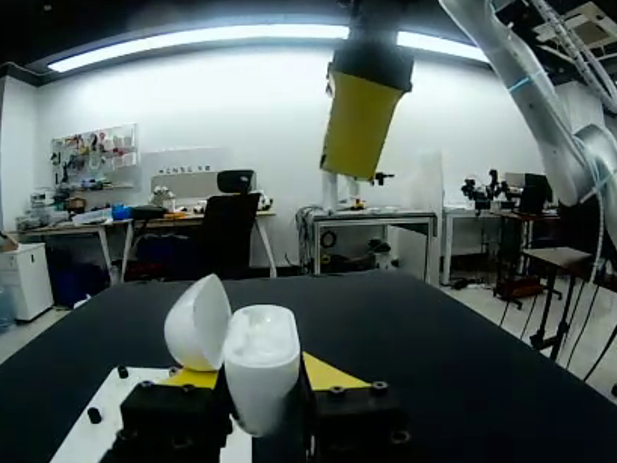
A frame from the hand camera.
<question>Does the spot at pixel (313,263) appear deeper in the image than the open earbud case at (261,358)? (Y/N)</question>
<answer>Y</answer>
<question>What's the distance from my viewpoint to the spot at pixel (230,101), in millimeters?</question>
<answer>The spot at pixel (230,101) sits about 2935 millimeters away.</answer>
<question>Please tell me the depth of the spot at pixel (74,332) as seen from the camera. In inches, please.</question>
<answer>That's 14.7 inches.</answer>
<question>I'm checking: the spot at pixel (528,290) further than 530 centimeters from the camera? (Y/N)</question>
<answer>N</answer>
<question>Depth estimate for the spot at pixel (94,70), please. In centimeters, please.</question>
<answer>268.4 centimeters or so.</answer>
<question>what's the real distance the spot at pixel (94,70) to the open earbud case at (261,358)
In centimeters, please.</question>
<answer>Best guess: 400.4 centimeters.</answer>
